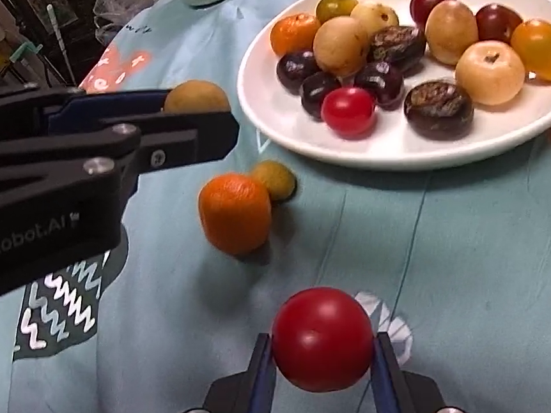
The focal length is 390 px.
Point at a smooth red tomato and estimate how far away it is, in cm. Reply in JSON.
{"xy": [323, 338], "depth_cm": 10.5}
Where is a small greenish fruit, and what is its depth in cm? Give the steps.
Location: (275, 179)
Endpoints: (261, 161), (291, 198)
Size in the image = sqrt((291 - 261)**2 + (198 - 161)**2) = 48 px
True size ~ 2.9 cm
Depth = focal length * true size / size in the image = 390 * 2.9 / 48 = 23.6 cm
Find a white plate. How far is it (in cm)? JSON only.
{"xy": [491, 142], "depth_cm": 17.3}
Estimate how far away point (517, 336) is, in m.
0.163
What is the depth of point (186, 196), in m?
0.269
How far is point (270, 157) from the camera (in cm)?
26.0
